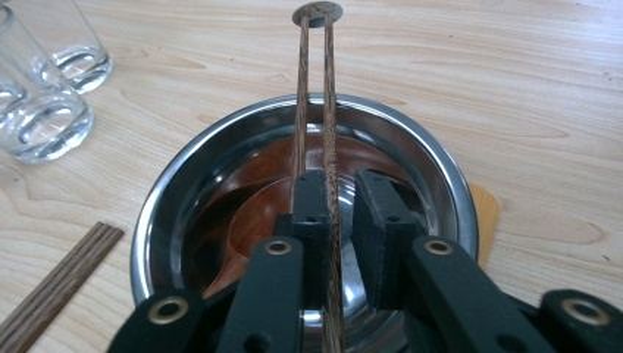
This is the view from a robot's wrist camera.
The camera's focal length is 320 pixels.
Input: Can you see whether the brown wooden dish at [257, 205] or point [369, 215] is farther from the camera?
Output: I'd go with the brown wooden dish at [257, 205].
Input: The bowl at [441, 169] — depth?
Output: Approximately 5.1 inches.
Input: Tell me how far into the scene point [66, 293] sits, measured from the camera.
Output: The camera is 6.7 inches from point [66, 293].
